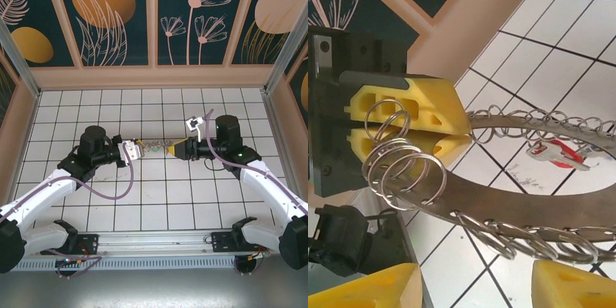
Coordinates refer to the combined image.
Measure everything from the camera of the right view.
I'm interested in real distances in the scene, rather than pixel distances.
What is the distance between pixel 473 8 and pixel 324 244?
557 mm

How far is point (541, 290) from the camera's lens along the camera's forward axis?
0.260 ft

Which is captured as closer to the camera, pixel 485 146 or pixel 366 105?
pixel 366 105

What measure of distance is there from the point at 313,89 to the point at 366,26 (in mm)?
534

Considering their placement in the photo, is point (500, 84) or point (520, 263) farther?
point (500, 84)

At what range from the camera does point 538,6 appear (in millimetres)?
633

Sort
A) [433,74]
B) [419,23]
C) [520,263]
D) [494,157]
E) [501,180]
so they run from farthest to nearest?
1. [433,74]
2. [419,23]
3. [494,157]
4. [501,180]
5. [520,263]

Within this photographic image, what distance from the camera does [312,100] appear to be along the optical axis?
19.2cm

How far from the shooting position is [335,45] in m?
0.197

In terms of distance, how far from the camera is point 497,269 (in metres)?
0.396

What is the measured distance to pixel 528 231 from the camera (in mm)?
98

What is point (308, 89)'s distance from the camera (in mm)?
201

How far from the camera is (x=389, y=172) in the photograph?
0.117 m

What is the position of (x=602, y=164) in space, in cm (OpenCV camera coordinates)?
(15.7, 1.2, 36.4)

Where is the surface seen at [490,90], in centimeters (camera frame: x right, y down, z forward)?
(5.3, -11.7, 60.8)

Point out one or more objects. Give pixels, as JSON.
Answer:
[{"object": "keyring", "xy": [536, 204]}]

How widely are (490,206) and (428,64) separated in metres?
0.671

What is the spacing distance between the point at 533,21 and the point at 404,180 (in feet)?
1.938
